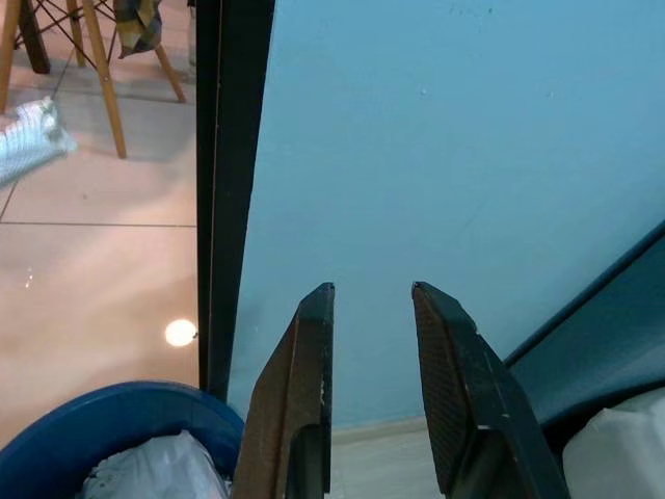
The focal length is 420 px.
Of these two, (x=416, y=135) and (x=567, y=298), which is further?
(x=567, y=298)

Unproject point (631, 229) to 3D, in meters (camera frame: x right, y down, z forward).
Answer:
(0.275, -0.015, 0.391)

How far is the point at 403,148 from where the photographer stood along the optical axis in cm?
26.4

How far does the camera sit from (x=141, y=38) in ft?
3.187

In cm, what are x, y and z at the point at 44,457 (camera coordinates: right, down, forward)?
(-32.5, 23.8, 47.2)

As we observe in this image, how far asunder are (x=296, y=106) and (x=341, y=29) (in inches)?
1.77

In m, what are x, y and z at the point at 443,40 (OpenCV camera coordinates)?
(0.055, -0.103, 0.212)

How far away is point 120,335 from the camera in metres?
0.827

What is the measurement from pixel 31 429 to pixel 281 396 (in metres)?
0.509

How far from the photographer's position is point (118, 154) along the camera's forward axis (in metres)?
1.141

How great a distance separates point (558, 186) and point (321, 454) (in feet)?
1.038

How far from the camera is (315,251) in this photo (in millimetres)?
331

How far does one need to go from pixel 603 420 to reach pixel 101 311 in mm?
864

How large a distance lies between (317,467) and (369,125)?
206mm

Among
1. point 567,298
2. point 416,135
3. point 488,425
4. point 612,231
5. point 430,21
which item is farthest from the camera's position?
point 567,298

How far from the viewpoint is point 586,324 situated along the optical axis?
1.613ft

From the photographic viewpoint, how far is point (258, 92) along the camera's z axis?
0.709 ft

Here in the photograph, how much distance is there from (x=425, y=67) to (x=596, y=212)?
0.232 meters

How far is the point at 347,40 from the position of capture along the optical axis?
7.93 inches

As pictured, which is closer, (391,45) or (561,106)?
(391,45)

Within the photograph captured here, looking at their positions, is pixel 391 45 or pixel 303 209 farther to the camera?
pixel 303 209

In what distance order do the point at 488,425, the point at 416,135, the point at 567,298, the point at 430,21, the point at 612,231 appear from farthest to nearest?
the point at 567,298 > the point at 612,231 > the point at 416,135 > the point at 430,21 > the point at 488,425

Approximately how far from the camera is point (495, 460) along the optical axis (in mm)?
67
